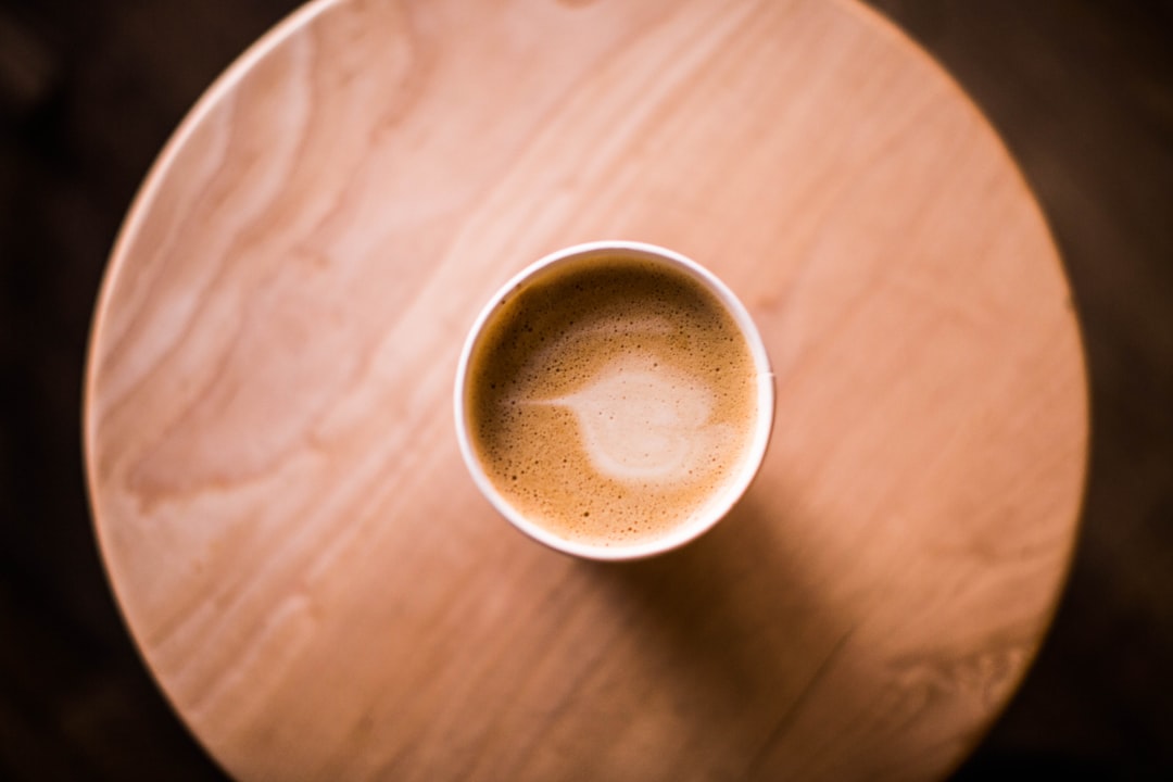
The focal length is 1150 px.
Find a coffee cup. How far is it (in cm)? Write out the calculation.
Pixel: (614, 401)
Opposite edges: (489, 500), (738, 300)
Span in the image = √((738 − 489)² + (500 − 300)²) = 319 px
True span ≈ 8.5 cm
Depth = focal length × true span / span in the image = 1150 × 8.5 / 319 = 30.6 cm
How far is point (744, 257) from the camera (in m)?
0.33
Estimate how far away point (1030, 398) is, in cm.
32.7
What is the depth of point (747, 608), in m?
0.33
